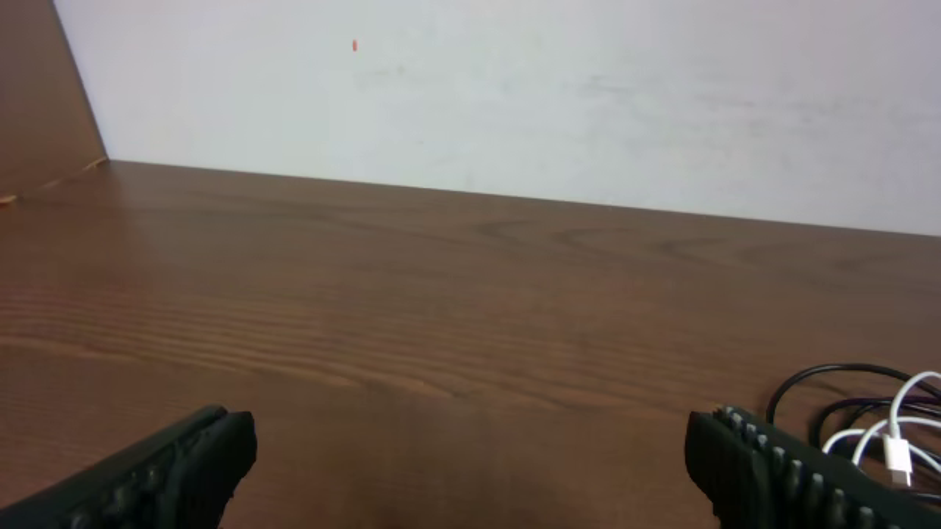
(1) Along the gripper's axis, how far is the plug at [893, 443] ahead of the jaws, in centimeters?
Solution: 11.8
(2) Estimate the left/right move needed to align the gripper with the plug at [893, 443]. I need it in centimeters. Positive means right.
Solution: 22.8
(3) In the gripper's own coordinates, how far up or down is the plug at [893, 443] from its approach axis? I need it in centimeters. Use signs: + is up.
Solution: -12.8
